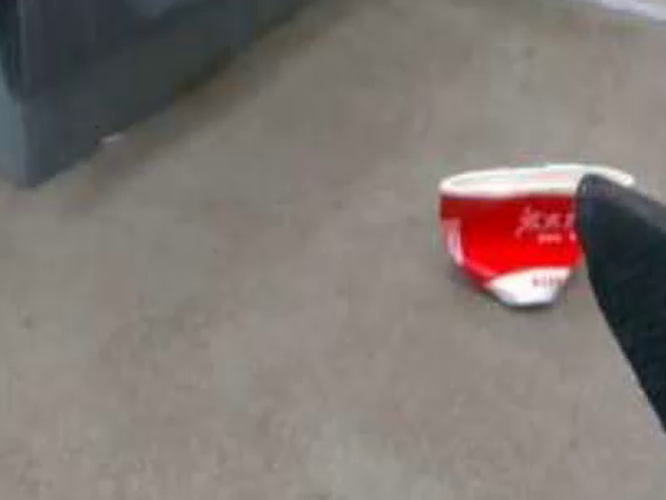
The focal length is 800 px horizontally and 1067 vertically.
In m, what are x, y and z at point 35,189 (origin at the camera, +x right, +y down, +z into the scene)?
(-0.306, -0.045, 0.794)

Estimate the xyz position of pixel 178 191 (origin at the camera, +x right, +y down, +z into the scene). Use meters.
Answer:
(-0.157, -0.044, 0.807)

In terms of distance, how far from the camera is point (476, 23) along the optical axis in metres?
1.15

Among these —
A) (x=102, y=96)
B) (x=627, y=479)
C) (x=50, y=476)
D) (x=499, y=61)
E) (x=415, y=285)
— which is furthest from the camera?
(x=499, y=61)

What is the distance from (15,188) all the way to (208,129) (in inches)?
8.82

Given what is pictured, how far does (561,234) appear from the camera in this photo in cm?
72.9

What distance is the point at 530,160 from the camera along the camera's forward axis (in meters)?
0.91

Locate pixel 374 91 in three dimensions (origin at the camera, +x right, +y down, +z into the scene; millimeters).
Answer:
(46, -142, 991)

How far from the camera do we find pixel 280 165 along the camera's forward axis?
2.815 feet

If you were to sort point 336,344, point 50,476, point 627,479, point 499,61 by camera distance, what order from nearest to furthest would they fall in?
point 50,476 → point 627,479 → point 336,344 → point 499,61

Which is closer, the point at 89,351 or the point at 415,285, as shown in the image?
the point at 89,351

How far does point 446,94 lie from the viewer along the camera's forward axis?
1.00 m

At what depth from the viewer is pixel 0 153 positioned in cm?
78.3

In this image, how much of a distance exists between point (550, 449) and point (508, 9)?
2.274ft

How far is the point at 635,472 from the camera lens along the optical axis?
1.977 feet

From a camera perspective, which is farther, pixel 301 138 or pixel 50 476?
pixel 301 138

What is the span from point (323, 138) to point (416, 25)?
0.992ft

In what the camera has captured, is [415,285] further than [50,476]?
Yes

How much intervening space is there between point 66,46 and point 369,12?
555 millimetres

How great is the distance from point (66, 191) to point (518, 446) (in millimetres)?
464

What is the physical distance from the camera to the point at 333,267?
0.74m

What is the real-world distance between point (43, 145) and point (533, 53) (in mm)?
640

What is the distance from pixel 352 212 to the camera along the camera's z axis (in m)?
0.81
